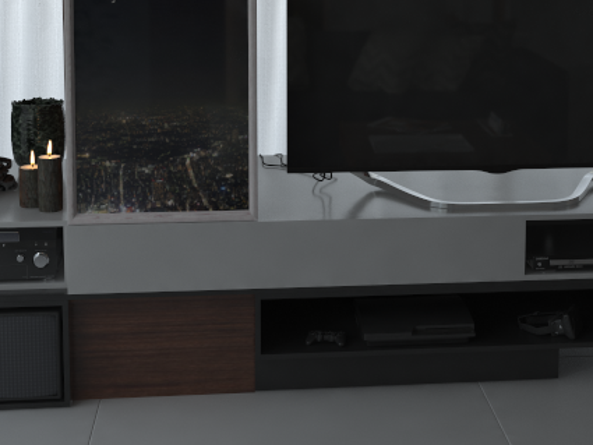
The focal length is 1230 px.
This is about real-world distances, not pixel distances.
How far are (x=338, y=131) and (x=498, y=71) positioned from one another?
0.49m

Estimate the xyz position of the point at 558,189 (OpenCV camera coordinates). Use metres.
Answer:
(0.79, -0.10, 3.70)

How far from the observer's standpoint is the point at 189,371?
3.52m

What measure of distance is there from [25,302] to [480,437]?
4.09 ft

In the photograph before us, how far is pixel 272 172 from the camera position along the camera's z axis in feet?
13.0

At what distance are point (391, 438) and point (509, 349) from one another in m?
0.48

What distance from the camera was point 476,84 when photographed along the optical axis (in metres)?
3.51

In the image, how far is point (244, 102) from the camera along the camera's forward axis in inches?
130

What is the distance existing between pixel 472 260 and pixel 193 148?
0.83 metres

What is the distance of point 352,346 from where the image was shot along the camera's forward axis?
11.5 ft

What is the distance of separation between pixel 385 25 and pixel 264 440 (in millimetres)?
1167

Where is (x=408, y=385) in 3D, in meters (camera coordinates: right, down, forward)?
(0.32, 0.46, 3.57)

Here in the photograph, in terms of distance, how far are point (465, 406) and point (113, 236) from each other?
1055 millimetres

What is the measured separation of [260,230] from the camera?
3.37 meters

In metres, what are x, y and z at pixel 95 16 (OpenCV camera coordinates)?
(-0.53, -0.54, 3.25)

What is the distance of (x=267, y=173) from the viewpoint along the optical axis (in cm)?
393

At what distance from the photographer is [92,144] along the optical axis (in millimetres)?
3315

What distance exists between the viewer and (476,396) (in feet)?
11.4
